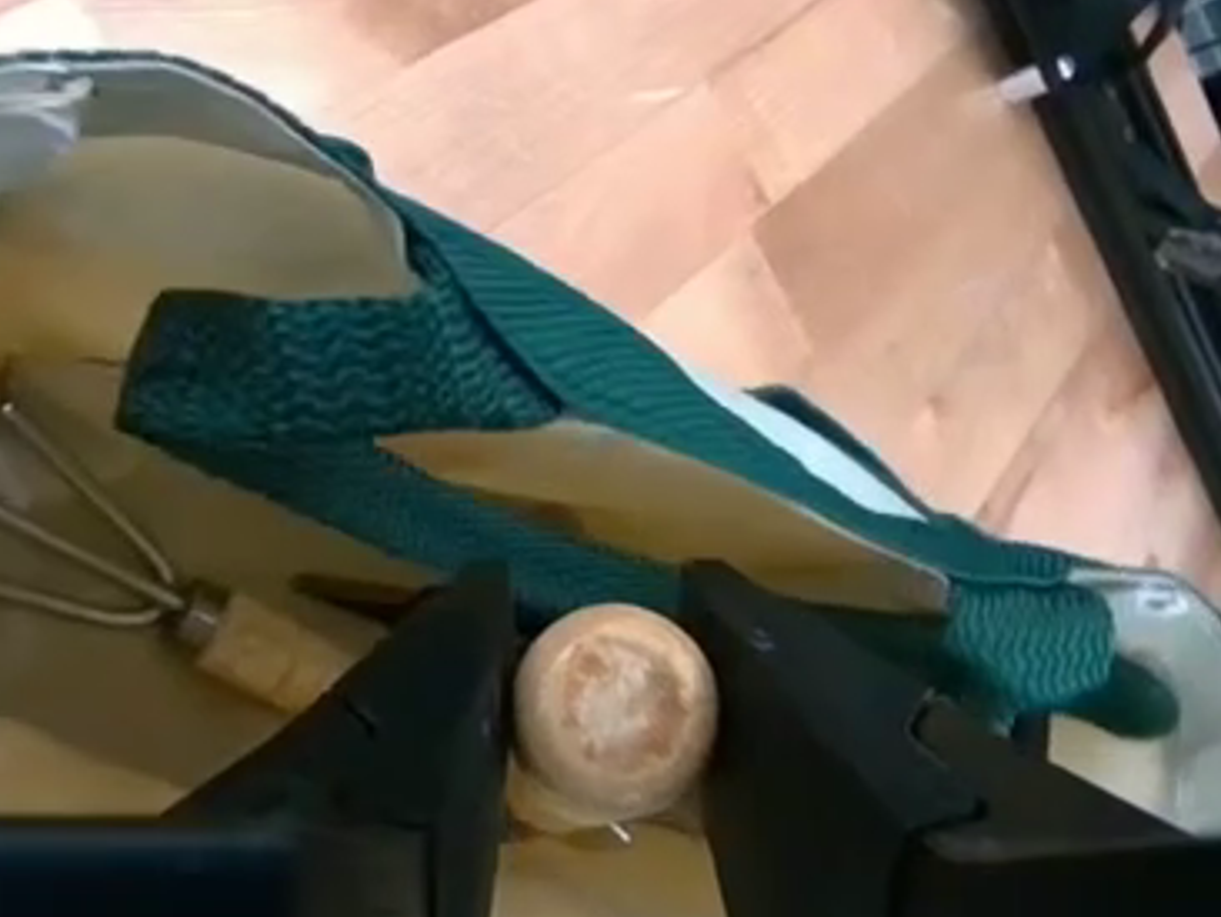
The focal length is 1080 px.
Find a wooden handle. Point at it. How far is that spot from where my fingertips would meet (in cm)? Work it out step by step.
Where the fingertips would meet: at (590, 606), depth ≈ 11.0 cm
Wooden handle: at (618, 708), depth ≈ 8.8 cm
Ahead = object depth − fingertip depth = 8.8 − 11.0 = -2.2 cm
Right of the fingertips ≈ 0.0 cm
Down from the fingertips ≈ 0.5 cm
Straight-line distance = √(ahead² + right² + down²) = √((-2.2)² + 0.0² + 0.5²) = 2.3 cm
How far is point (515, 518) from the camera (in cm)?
12.3
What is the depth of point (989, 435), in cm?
42.2
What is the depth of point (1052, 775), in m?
0.06
